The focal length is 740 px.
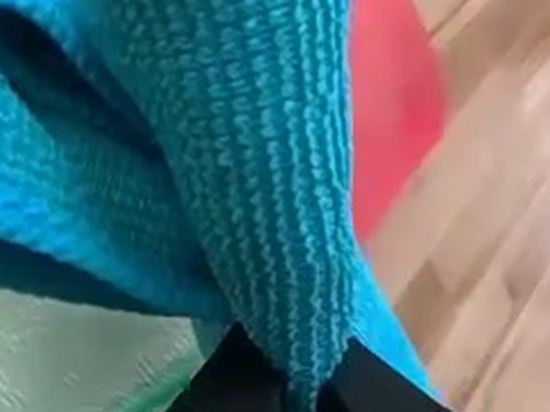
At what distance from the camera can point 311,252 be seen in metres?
0.08

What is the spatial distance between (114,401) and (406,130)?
0.15 m

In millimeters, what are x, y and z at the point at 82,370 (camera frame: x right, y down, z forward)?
(-49, 42, 182)

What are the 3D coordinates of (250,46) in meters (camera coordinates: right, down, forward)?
(-0.003, -0.016, 0.076)

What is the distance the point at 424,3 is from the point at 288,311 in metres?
0.35

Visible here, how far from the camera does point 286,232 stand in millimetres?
82

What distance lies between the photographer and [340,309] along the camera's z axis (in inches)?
3.41

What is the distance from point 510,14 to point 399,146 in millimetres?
233

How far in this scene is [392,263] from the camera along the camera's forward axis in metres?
0.37

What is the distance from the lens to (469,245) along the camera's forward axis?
0.42 m

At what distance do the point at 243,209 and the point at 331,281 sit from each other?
0.044 ft

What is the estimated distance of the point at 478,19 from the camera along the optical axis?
0.44 m

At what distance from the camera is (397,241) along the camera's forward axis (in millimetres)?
376

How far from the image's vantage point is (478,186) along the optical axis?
0.43m

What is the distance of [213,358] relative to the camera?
87mm

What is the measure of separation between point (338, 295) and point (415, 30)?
0.710 feet

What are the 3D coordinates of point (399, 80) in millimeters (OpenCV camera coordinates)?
(46, -47, 281)

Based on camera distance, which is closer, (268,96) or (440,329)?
(268,96)
